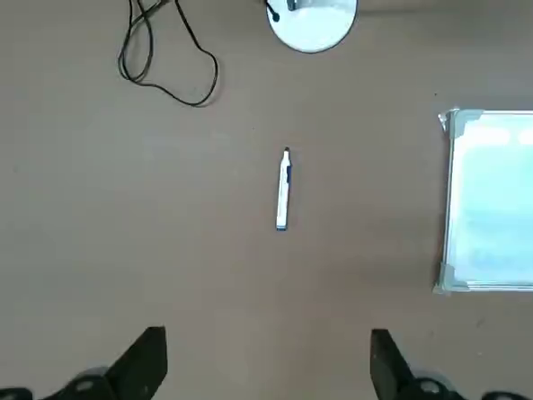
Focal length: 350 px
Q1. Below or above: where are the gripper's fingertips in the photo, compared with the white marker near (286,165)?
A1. Below

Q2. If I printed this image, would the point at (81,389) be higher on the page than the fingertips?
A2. No

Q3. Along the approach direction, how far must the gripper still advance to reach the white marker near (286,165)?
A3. 43.1 centimeters

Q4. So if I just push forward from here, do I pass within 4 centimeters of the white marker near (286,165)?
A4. No

